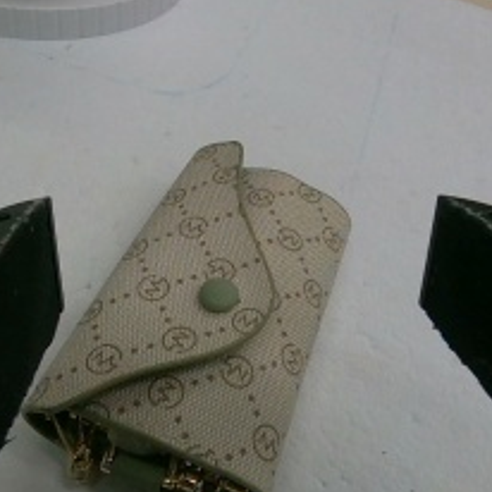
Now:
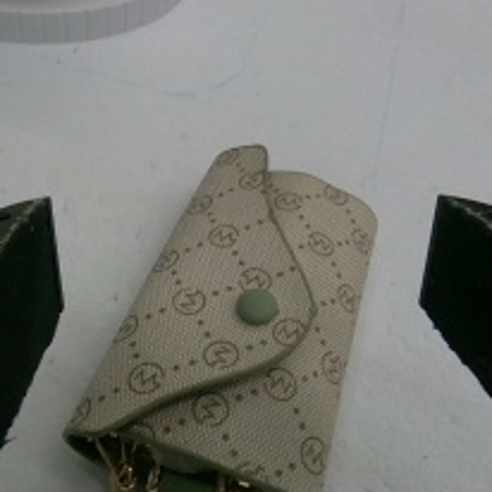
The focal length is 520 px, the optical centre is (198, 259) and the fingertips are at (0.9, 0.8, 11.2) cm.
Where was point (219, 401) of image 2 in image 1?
[175, 385]
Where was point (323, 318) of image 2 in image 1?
[286, 311]
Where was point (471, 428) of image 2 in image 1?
[432, 427]
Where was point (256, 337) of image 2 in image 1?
[215, 325]
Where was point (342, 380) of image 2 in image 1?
[303, 373]
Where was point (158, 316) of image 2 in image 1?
[122, 301]
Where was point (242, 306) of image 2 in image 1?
[204, 294]
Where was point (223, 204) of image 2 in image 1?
[195, 197]
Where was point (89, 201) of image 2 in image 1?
[70, 192]
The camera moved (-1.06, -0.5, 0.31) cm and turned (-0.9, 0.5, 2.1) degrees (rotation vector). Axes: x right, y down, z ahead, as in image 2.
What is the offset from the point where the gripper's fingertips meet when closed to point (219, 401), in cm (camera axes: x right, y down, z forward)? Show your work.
In image 1: (175, 385)
Lens distortion: small
Corrected for the turn = (175, 385) rotated by (0.9, -0.5, -2.1) degrees = (175, 377)
Parallax in x = 175 - 219 = -44 px
Pixels from centre = 175 - 198 = -23 px
Depth = (focal length * move right - pixels from centre * move ahead) / parallax = (520 * (-1.06) - (-23) * 0.31) / (-44) = (-551.2 - (-7.13)) / (-44) = -544.07 / (-44) = 12.4 cm
Right of the camera = (x - centre x) * depth / focal length = (219 - 198) * 12.4 / 520 = 0.5 cm
Down from the camera = (y - centre y) * depth / focal length = (401 - 259) * 12.4 / 520 = 3.4 cm
From the fingertips = (right, down, depth) - fingertips = (0.5, 3.4, 12.4) - (0.9, 0.8, 11.2) = (-0.4, 2.6, 1.2) cm
Would closing now pinch that exact spot? no
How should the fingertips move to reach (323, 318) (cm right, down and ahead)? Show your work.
In image 1: (286, 311)
Lens distortion: small
Corrected for the turn = (286, 311) rotated by (0.9, -0.5, -2.1) degrees = (283, 300)
Parallax in x = 283 - 323 = -40 px
Pixels from centre = 283 - 198 = 85 px
Depth = (focal length * move right - pixels from centre * move ahead) / parallax = (520 * (-1.06) - 85 * 0.31) / (-40) = (-551.2 - 26.35) / (-40) = -577.55 / (-40) = 14.4 cm
Right of the camera = (x - centre x) * depth / focal length = (323 - 198) * 14.4 / 520 = 3.5 cm
Down from the camera = (y - centre y) * depth / focal length = (318 - 259) * 14.4 / 520 = 1.6 cm
From the fingertips = (right, down, depth) - fingertips = (3.5, 1.6, 14.4) - (0.9, 0.8, 11.2) = (2.6, 0.8, 3.2) cm
Would closing now pinch that exact spot? no
